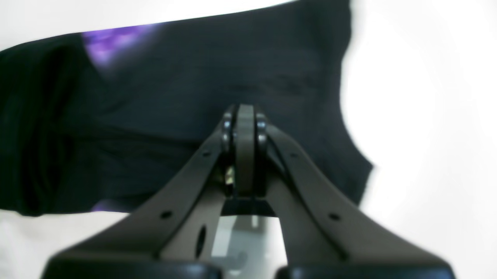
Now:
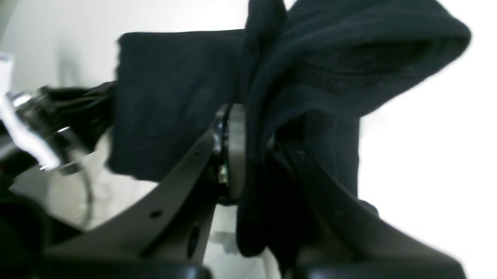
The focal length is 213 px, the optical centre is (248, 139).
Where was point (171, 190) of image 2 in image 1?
on the gripper
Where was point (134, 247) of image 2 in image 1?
on the gripper
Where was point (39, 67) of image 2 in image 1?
out of view
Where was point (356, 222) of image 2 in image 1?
on the gripper
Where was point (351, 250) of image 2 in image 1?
on the gripper
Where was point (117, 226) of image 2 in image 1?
on the gripper
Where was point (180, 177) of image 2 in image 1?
on the gripper
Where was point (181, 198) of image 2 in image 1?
on the gripper
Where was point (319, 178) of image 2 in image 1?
on the gripper
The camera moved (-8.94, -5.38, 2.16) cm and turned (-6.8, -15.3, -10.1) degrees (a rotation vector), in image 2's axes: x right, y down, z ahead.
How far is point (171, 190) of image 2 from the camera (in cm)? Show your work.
In image 1: it moves with the camera, so can't triangulate
Depth: about 6.7 cm
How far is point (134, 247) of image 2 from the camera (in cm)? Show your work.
In image 1: it moves with the camera, so can't triangulate
Depth: about 4.6 cm
